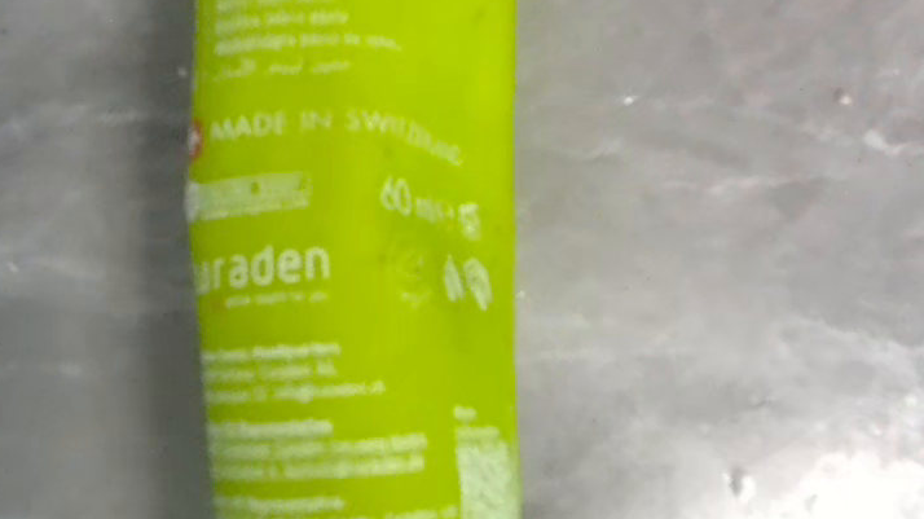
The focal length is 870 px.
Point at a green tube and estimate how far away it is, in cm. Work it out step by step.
Pixel: (359, 115)
Endpoints: (188, 228), (516, 223)
Span in the image = sqrt((516 - 188)^2 + (228 - 223)^2) = 328 px
Actual span ≈ 3.4 cm
Depth = focal length * actual span / span in the image = 870 * 3.4 / 328 = 9.0 cm
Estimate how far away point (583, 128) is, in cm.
11.0
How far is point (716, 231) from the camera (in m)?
0.109
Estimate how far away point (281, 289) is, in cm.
8.3
